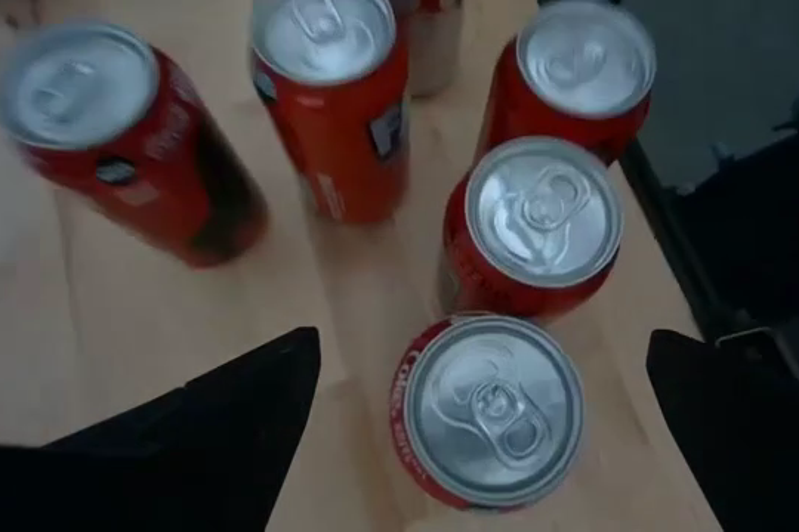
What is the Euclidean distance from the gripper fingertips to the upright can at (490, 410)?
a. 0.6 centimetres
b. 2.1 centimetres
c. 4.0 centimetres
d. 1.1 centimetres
c
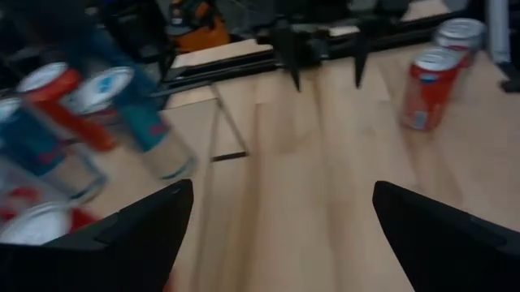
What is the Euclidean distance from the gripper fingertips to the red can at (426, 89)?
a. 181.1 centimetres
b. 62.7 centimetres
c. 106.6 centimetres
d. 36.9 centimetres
d
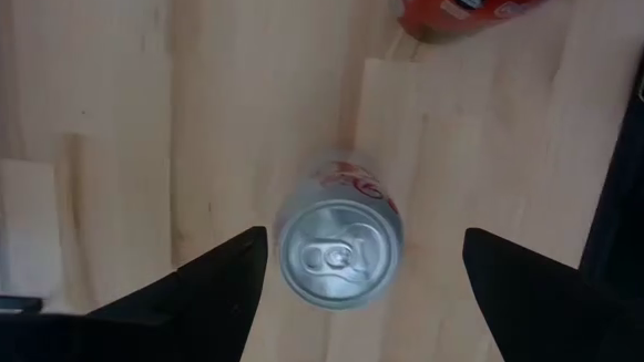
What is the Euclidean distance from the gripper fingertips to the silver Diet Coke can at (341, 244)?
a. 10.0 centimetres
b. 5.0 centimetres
b
